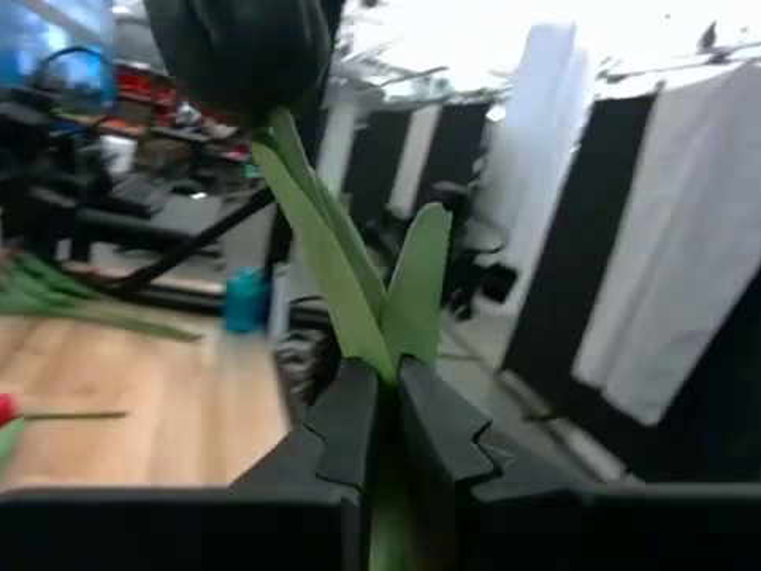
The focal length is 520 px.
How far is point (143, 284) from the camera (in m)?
0.82
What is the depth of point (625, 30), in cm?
399.2
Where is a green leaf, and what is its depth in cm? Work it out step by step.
Position in the image: (411, 316)
Edge pixels: (392, 282), (441, 287)
Span in the image = sqrt((441 - 392)^2 + (287 - 282)^2) = 49 px
True span: about 1.1 cm
Depth = focal length * true span / span in the image = 520 * 1.1 / 49 = 11.7 cm
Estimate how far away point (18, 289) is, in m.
0.72
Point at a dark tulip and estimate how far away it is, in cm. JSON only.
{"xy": [244, 48], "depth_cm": 12.9}
